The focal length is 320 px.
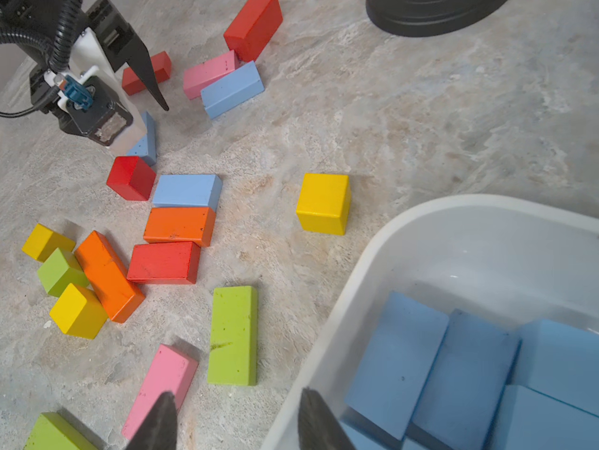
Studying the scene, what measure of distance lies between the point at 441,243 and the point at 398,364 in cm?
6.5

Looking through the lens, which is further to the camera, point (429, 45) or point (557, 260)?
point (429, 45)

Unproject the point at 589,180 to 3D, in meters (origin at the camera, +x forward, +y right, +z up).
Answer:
(0.224, 0.165, 0.025)

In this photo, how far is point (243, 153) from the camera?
0.959ft

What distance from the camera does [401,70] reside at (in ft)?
0.94

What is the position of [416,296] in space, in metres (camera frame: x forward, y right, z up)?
(0.213, 0.068, -0.041)

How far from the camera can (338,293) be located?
0.23 metres

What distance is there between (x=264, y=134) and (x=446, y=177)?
15.0 centimetres

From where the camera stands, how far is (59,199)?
0.33m

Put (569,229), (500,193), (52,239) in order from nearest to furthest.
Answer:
(569,229)
(500,193)
(52,239)

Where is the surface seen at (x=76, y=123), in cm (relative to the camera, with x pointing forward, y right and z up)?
(21.8, -17.4, 7.4)

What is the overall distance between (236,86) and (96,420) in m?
0.30

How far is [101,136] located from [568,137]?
0.32 m

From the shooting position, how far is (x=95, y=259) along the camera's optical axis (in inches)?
10.42

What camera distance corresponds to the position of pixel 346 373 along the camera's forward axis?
0.18 m

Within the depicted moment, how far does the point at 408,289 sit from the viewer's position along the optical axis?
0.21 metres

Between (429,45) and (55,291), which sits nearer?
(55,291)

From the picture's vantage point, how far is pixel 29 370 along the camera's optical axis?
0.25 meters

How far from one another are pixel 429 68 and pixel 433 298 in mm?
176

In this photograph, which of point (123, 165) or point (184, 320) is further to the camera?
point (123, 165)

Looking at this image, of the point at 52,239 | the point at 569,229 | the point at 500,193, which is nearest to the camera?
the point at 569,229

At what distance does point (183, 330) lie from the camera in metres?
0.24

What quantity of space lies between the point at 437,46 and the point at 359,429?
0.28 m
